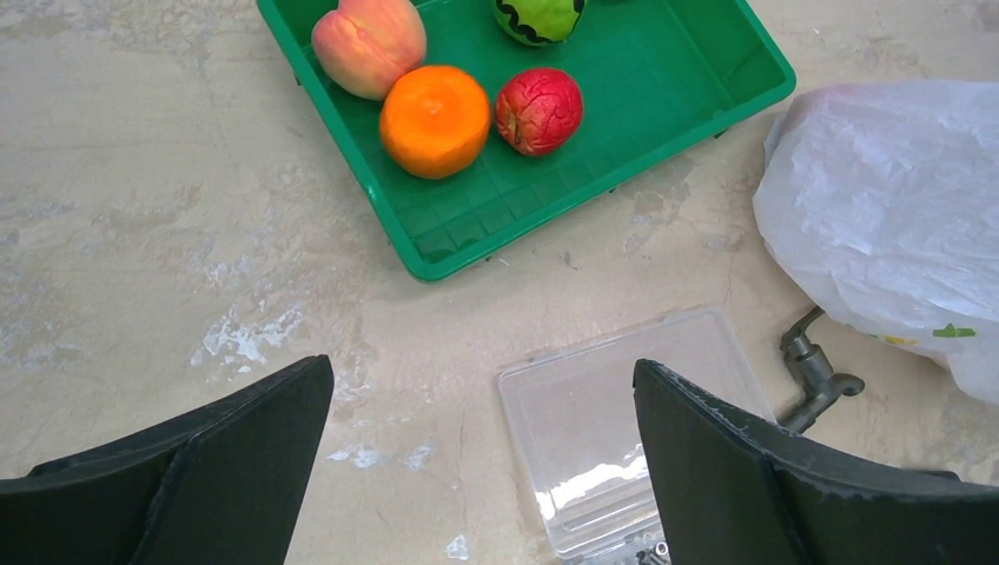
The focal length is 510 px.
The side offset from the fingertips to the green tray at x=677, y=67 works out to 6.8 inches to the right.
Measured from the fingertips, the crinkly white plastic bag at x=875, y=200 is 14.0 inches away.
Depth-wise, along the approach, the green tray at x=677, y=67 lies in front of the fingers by 15.5 inches.
